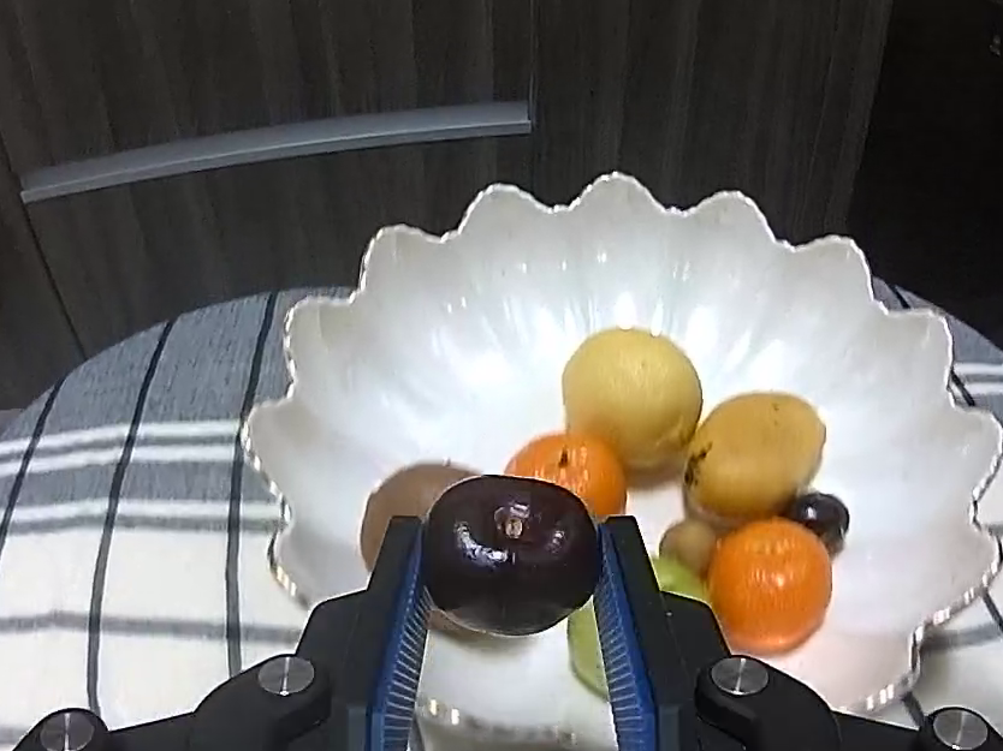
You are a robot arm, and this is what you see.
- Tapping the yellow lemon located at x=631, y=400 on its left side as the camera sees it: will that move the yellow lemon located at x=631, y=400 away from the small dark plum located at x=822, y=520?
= no
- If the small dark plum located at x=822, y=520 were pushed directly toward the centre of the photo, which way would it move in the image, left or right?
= left
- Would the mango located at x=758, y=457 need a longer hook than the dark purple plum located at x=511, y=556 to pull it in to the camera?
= yes
